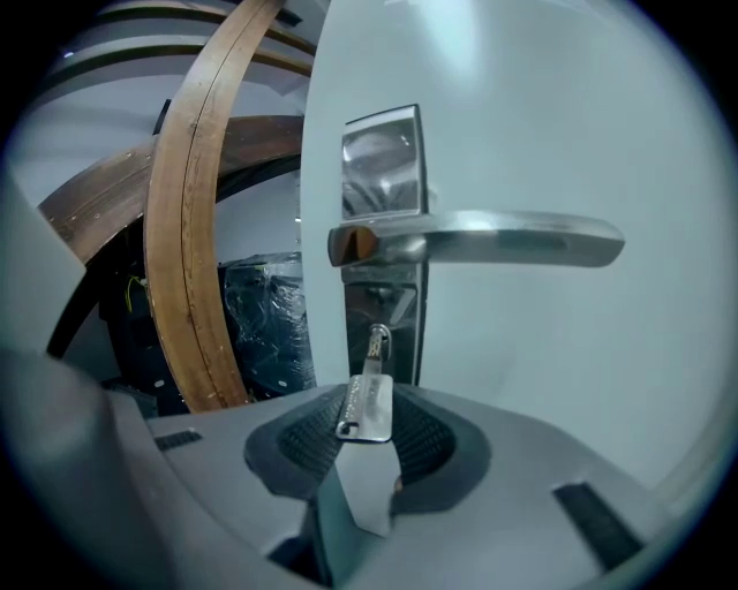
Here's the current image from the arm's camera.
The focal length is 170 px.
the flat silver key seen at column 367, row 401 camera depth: 9.5 cm
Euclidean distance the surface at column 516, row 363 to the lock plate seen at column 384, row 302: 11.3 cm
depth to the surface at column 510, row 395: 11.0 cm
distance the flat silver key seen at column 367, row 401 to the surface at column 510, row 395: 12.0 cm
